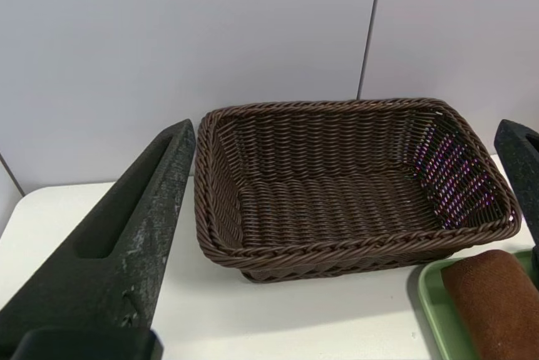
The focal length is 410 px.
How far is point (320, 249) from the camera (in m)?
0.336
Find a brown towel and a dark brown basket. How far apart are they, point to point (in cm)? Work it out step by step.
Brown towel: at (518, 334), depth ≈ 33.0 cm
Dark brown basket: at (354, 185), depth ≈ 50.8 cm
Gap across the image ≈ 15.5 cm
Depth gap = 50.8 − 33.0 = 17.8 cm
Distance = √(gap across the image² + depth gap²) = √(15.5² + 17.8²) = 23.6 cm
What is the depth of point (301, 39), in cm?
41.8
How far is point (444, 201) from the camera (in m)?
0.473
